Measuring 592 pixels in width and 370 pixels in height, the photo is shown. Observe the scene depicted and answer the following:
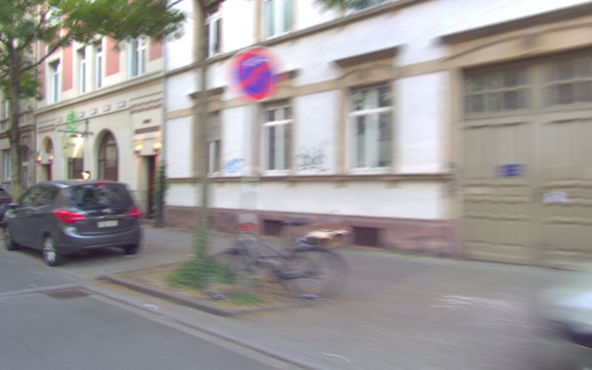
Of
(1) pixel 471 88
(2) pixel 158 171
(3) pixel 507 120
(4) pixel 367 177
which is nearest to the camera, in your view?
(3) pixel 507 120

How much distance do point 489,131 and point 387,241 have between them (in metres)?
2.75

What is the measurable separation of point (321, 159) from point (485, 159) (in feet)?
11.4

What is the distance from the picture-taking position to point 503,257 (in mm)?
7384

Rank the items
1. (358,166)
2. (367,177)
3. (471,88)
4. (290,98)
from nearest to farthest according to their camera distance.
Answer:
(471,88), (367,177), (358,166), (290,98)

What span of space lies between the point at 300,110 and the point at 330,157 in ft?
4.62

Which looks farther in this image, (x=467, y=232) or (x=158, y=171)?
(x=158, y=171)

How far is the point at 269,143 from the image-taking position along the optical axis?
37.7 feet

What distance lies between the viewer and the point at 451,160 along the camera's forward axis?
7785 mm

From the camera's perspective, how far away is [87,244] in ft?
25.7

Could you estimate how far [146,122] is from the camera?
14.7 metres

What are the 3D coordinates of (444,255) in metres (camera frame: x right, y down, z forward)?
(2.71, 1.23, 7.81)

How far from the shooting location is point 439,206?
7.94 m

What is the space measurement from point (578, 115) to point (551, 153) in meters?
0.68

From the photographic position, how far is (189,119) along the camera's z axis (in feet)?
42.7

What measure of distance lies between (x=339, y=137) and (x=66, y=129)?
14731 mm

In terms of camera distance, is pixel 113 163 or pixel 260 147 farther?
pixel 113 163

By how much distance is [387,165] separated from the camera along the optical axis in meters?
9.32

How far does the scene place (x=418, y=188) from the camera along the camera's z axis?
8198 millimetres

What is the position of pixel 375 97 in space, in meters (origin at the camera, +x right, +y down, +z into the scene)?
(1.73, -1.85, 9.26)

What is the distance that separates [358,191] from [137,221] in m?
4.60

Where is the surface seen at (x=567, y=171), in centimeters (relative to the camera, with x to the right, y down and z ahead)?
(432, -22, 684)

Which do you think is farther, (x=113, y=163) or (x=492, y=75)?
(x=113, y=163)
